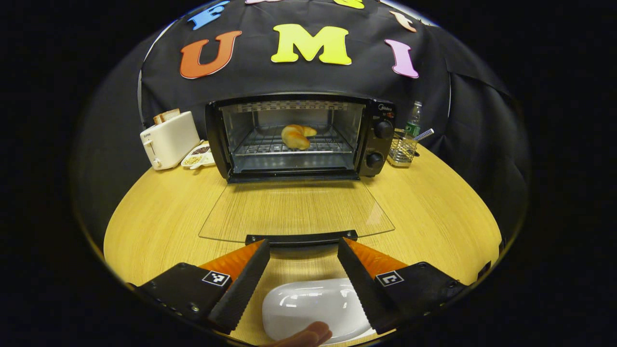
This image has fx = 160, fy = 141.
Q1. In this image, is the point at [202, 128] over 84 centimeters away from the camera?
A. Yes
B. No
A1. B

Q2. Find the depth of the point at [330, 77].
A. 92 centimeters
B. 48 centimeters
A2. B

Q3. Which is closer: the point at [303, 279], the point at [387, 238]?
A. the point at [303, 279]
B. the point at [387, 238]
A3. A

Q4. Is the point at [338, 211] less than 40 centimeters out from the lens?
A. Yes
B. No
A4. A

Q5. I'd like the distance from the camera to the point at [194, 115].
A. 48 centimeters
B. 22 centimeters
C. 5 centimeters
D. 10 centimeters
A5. A

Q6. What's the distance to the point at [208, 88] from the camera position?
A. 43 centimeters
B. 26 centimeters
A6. A

